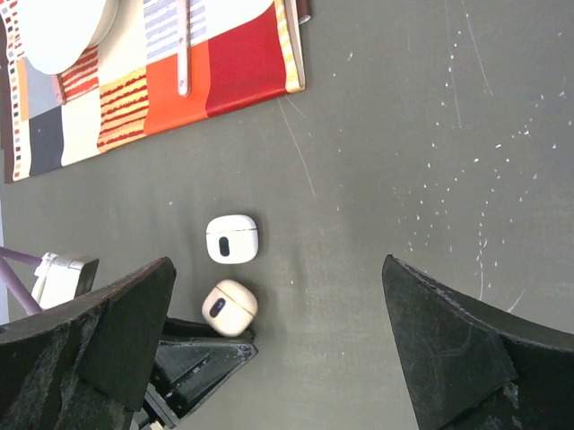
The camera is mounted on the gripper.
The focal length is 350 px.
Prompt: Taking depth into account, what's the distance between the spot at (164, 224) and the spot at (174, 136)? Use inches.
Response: 3.9 inches.

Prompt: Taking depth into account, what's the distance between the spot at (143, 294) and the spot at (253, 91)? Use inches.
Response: 9.8 inches.

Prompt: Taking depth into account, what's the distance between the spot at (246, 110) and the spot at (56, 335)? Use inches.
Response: 11.6 inches.

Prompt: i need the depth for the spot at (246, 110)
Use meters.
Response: 0.338 meters.

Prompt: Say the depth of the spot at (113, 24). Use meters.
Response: 0.433 meters.

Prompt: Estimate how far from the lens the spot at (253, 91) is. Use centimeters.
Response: 32.1 centimeters.

